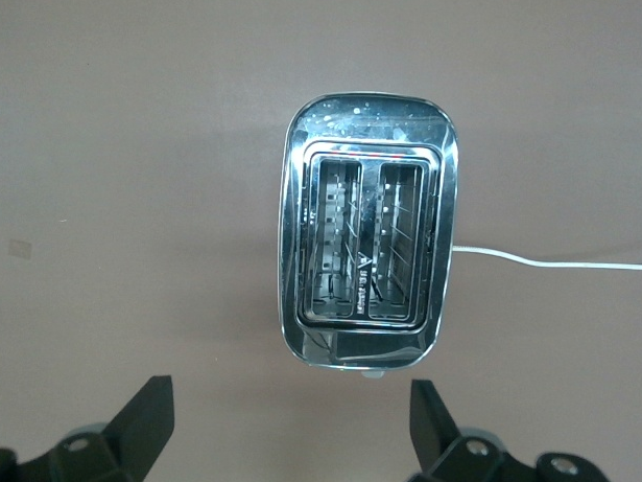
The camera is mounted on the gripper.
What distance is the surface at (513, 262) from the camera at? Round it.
0.55 m
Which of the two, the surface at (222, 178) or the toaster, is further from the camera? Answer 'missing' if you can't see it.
the surface at (222, 178)
